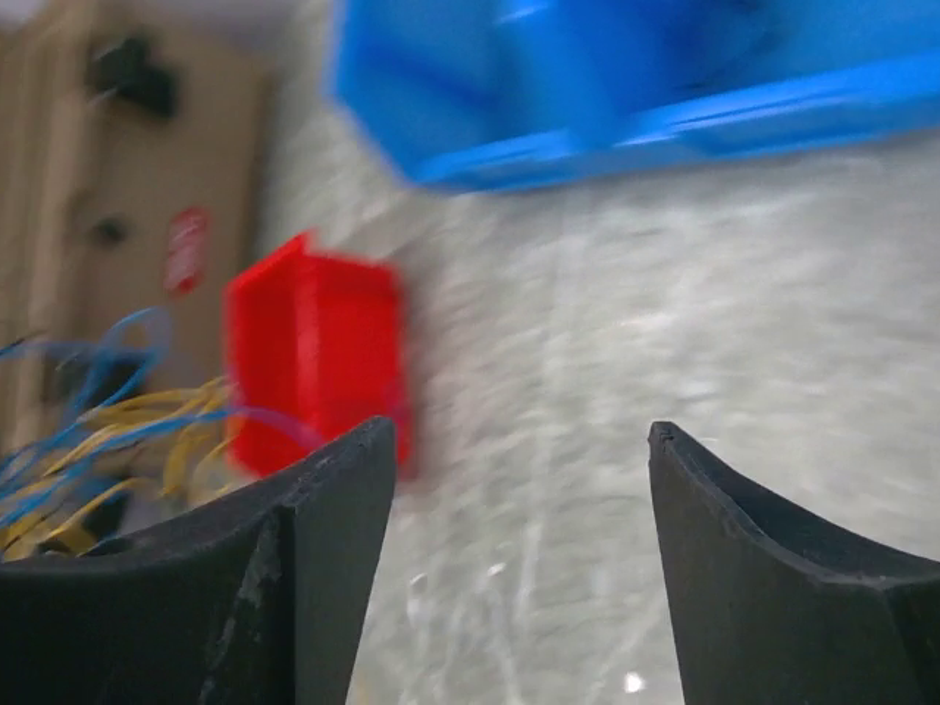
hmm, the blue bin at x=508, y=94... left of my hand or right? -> Left.
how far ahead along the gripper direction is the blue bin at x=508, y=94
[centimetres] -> Around 31 cm.
